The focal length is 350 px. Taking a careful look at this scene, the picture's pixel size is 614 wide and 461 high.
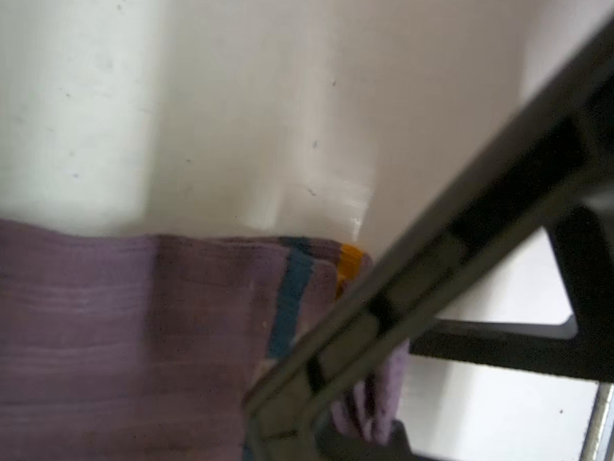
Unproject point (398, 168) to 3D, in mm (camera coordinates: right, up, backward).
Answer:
(32, 20, -115)

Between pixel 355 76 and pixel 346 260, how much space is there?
0.05 m

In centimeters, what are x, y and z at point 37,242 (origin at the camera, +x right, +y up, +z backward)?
(-6.0, -0.3, -9.3)

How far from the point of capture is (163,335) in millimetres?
102

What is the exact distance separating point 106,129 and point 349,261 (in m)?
0.07

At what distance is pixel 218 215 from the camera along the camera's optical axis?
0.351ft

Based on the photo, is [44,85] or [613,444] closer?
[44,85]

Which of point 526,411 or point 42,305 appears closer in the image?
point 42,305

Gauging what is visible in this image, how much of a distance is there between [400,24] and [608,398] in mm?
191

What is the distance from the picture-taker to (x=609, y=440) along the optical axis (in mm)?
149

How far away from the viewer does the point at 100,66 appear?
9.8 centimetres

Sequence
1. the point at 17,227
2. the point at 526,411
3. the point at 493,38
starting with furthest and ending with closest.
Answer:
the point at 526,411 → the point at 493,38 → the point at 17,227

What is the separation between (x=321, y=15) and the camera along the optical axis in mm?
105

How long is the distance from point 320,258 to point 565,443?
0.16 m

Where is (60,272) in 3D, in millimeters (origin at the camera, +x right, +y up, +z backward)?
(-57, -10, -95)

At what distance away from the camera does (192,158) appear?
10.4cm

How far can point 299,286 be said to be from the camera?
4.21 inches

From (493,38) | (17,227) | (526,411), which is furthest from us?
(526,411)

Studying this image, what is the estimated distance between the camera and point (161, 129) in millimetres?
102

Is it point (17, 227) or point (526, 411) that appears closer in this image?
point (17, 227)

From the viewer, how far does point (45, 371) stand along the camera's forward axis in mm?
97

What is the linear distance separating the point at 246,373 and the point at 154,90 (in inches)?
3.02

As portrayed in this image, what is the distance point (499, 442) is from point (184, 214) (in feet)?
0.51
